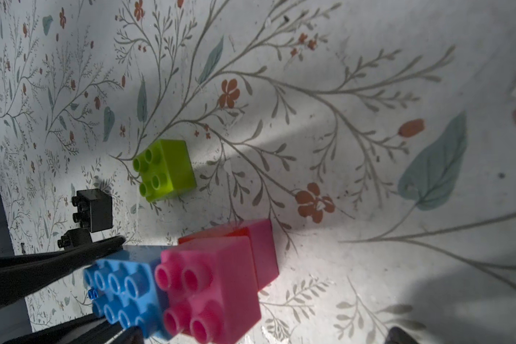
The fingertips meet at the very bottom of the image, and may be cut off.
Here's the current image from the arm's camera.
**Relative to the claw's center line in the wrist camera, how far up or down is the pink brick at pixel (205,272)?**
2.7 cm up

**Relative to the claw's center line in the wrist camera, how far up or down is the lime green brick at pixel (162,164)?**
3.8 cm up

**How much lateral travel brings the tool tip in line with the pink brick at pixel (205,272)?**
2.3 cm to the left

**Looking at this photo, what's the depth of the pink brick at pixel (205,272)?**
roughly 8.7 cm

**How far ahead of the fingertips, in the direction they point, is the lime green brick at pixel (162,164)?**
roughly 8.3 cm

**Estimate how far the lime green brick at pixel (162,164) sits to the left or right of the gripper tips.**
6.7 cm to the left

